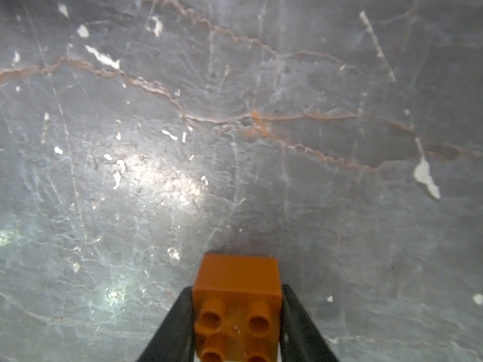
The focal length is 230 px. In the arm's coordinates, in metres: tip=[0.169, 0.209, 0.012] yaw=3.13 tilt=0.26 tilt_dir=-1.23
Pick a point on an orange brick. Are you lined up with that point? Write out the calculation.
Orange brick: pixel (236, 278)
Where the gripper would land: (238, 297)
Offset right in the picture ≈ 0.000 m
Offset up in the picture ≈ 0.015 m
Picture right, in the arm's axes = (cos(yaw), sin(yaw)) = (cos(3.13), sin(3.13)) = (-1.000, 0.012)
Picture up, in the arm's axes = (-sin(yaw), cos(yaw)) = (-0.012, -1.000)
Move = offset right · picture right + offset up · picture up = 0.000 · (-1.000, 0.012) + 0.015 · (-0.012, -1.000) = (0.000, -0.015) m
Goal = tip + move = (0.169, 0.209) + (0.000, -0.015) = (0.169, 0.194) m
Distance to move = √(0.000² + (-0.015)²) = 0.015 m
Lined up (within 0.02 m)? 0.015 < 0.02, so yes
